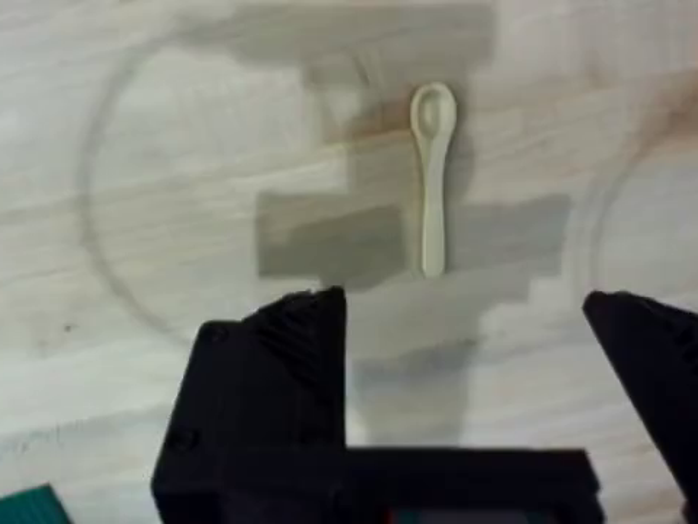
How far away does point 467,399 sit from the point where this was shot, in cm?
Close to 35.5 cm.
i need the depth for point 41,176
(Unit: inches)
Close to 11.7 in.
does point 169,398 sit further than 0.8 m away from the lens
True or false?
false
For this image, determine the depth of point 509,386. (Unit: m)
The depth is 0.354 m.
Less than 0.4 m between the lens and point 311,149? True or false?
true
